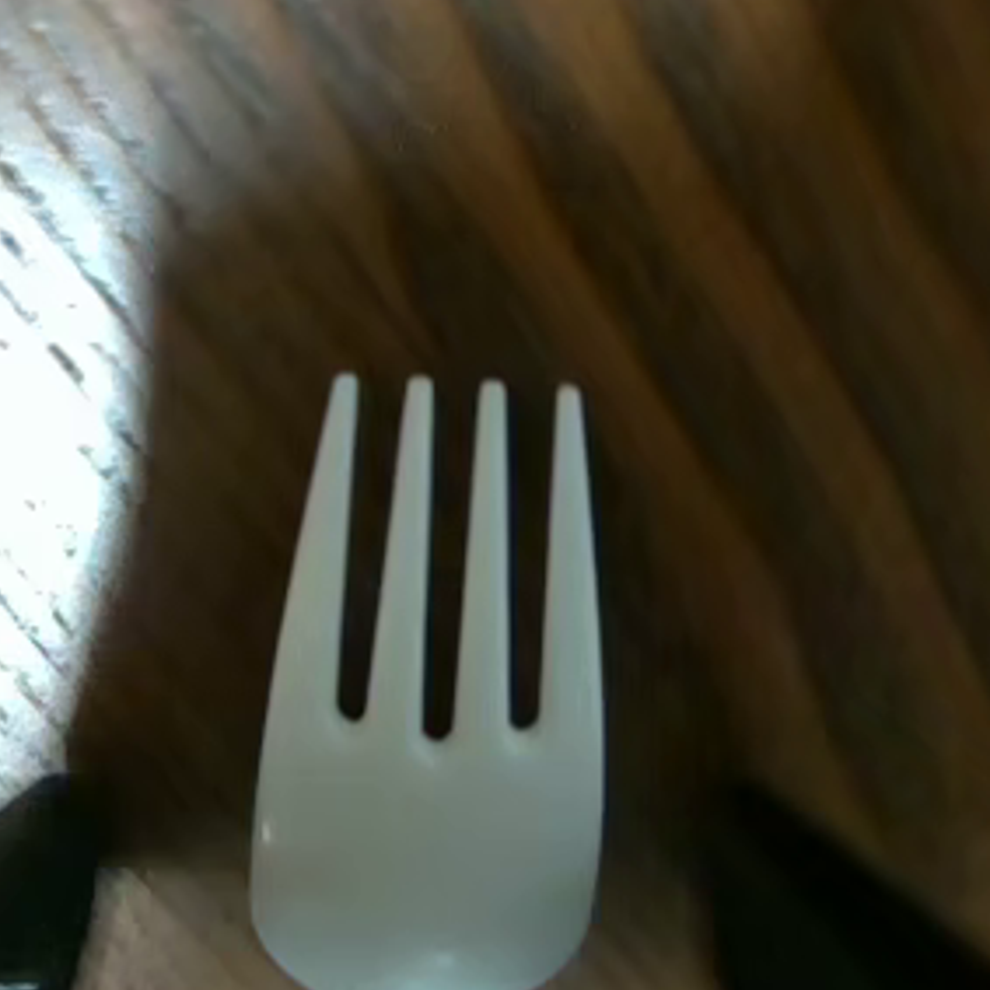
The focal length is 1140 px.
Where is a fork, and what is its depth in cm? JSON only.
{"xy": [428, 837], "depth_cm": 8.5}
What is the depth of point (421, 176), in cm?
7.6
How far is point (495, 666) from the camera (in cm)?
8.4
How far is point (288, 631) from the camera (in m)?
0.085
